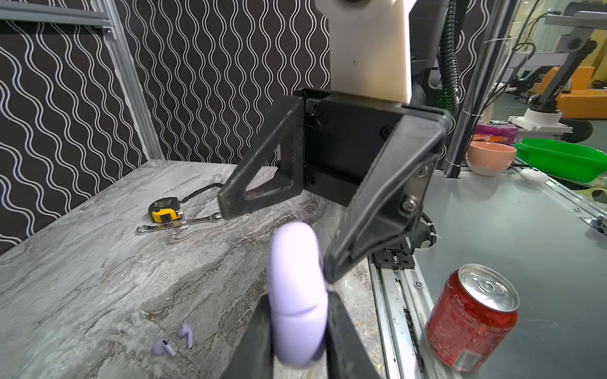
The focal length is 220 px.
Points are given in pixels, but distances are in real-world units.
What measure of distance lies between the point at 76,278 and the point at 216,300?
26.3cm

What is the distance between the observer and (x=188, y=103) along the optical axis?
735mm

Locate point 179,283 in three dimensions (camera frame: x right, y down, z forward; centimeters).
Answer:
(-21.5, 15.2, 39.4)

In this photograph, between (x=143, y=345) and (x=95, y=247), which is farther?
(x=95, y=247)

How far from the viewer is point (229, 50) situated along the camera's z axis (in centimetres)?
63.0

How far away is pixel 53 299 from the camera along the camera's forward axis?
0.369 metres

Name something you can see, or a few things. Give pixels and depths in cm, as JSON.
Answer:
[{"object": "table", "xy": [74, 268], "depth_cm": 41.9}, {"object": "closed lilac case", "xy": [292, 268], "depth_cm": 7.9}]

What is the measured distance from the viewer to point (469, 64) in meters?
0.579

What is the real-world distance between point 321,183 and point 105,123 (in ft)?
2.677

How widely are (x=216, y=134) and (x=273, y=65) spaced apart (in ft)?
0.995

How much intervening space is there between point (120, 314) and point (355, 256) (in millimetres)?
419

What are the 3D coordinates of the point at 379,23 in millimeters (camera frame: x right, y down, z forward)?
(38, -77, 108)

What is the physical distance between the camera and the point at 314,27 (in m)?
0.561

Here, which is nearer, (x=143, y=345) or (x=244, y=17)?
(x=143, y=345)

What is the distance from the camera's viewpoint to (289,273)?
0.255ft

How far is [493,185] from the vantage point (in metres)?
0.660

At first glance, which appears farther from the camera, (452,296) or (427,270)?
(427,270)

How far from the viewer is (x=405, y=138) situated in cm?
10.7
